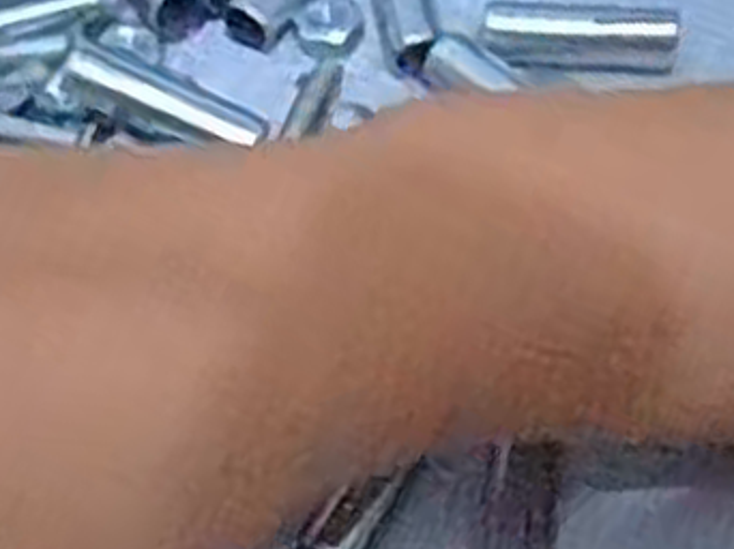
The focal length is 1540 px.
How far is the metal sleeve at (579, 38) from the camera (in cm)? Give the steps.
Edges: (476, 34), (680, 43)
Actual span: about 4.1 cm
Span in pixels = sqrt((680 - 476)^2 + (43 - 34)^2) = 204 px
Depth = focal length * actual span / span in pixels = 1540 * 4.1 / 204 = 31.0 cm
